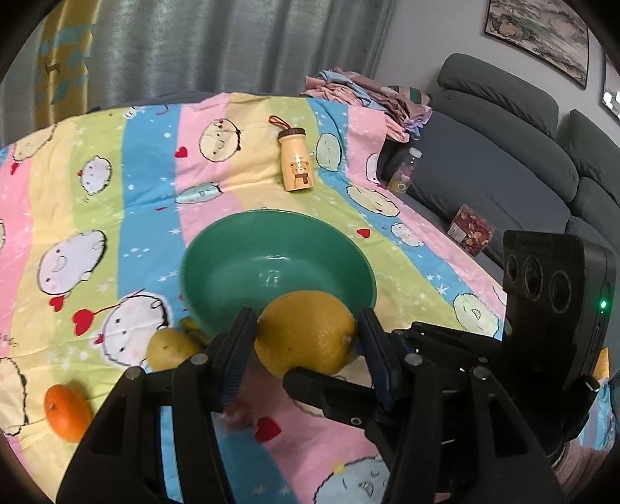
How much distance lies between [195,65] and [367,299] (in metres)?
0.919

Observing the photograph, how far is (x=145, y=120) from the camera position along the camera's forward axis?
33.8 cm

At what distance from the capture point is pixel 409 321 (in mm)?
315

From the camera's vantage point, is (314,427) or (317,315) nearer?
(317,315)

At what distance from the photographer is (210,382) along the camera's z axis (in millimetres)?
67

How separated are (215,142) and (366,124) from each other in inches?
16.79

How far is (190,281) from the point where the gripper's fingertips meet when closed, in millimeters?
155

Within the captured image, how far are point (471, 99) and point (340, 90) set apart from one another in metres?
0.549

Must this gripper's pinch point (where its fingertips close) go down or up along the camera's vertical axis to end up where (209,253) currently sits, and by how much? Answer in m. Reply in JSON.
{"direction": "up", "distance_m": 0.035}

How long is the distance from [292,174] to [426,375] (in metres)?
0.477

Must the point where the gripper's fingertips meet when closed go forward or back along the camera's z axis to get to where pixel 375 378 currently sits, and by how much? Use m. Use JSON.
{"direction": "back", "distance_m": 0.049}

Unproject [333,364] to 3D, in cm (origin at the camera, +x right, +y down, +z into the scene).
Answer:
(1.1, 5.5, 10.9)

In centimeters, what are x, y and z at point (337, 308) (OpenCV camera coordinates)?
(1.4, 2.8, 12.0)

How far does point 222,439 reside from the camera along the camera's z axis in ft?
0.533

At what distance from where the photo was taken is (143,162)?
35.8 cm

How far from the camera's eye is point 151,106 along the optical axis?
0.345 metres

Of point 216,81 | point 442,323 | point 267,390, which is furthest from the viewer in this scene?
point 216,81

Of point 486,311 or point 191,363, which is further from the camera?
point 486,311

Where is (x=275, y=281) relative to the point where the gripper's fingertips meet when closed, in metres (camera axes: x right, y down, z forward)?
(-0.049, 0.003, 0.192)

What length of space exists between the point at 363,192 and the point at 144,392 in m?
0.645

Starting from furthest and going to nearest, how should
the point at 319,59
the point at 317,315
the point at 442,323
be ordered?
the point at 319,59
the point at 442,323
the point at 317,315

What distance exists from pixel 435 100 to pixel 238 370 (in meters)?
1.128

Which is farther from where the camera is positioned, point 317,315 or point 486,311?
point 486,311

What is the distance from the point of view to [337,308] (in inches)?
4.76

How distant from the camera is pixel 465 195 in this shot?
23.45 inches

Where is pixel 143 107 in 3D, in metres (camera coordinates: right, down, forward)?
(-0.351, -0.305, 0.332)

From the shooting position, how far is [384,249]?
1.430 feet
